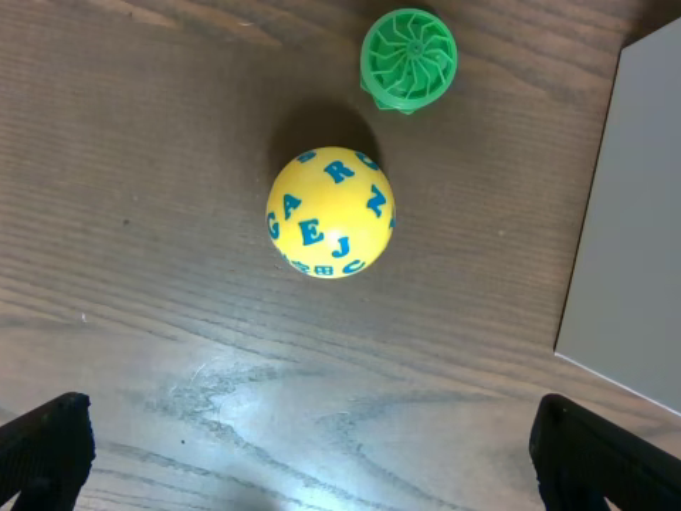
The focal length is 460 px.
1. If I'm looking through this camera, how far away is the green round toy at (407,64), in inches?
9.6
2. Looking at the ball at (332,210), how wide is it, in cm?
6.1
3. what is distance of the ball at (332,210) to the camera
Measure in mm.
208
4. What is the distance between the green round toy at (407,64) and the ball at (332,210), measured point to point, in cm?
9.7
